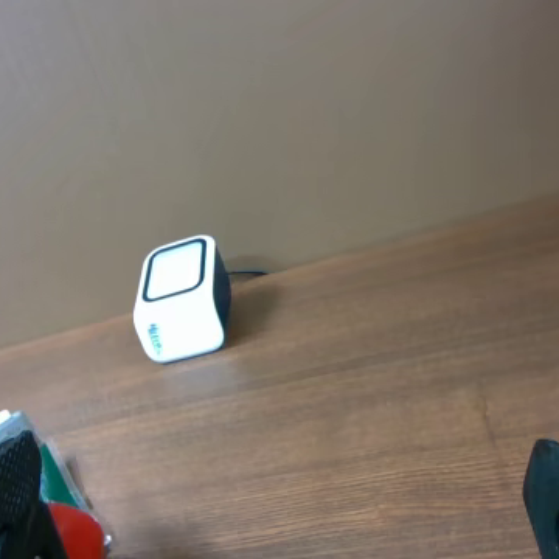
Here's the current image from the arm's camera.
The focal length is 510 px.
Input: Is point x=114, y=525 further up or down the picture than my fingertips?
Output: Down.
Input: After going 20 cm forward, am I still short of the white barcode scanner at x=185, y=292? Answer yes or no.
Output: Yes.
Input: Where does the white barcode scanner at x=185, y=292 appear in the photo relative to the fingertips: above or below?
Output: Above.
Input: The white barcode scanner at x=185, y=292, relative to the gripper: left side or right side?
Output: left
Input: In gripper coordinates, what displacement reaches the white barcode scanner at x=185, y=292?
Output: Left by 10.1 cm, down by 15.4 cm, forward by 38.4 cm.
